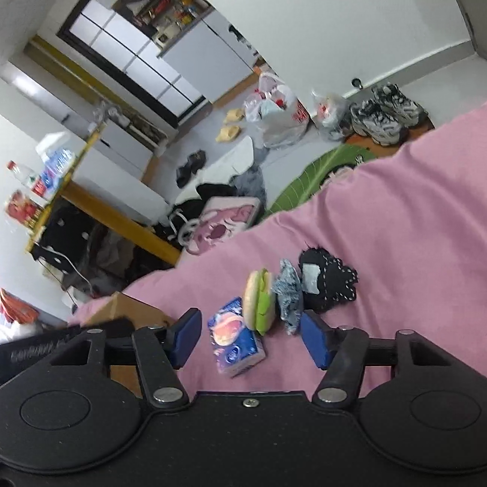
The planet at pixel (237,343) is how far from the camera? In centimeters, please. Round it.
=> approx. 25 centimeters
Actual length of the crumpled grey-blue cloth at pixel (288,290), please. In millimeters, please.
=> approx. 54 millimeters
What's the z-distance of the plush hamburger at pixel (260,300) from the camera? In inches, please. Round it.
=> approx. 9 inches
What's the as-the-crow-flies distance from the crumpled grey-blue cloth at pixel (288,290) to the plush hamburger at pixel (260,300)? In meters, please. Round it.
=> approx. 0.03 meters
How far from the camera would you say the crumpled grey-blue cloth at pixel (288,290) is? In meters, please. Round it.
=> approx. 0.22 meters
